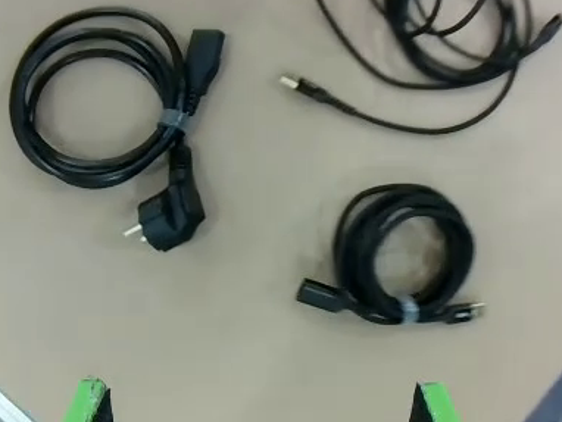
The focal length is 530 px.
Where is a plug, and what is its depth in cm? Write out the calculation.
Pixel: (172, 215)
Opposite edges: (161, 192), (205, 217)
Size in the image = √((205 - 161)² + (217 - 192)²) = 51 px
Real size ≈ 3.2 cm
Depth = focal length · real size / size in the image = 530 · 3.2 / 51 = 33.3 cm
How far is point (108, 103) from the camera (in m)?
0.356
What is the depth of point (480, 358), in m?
0.395
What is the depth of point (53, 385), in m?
0.366
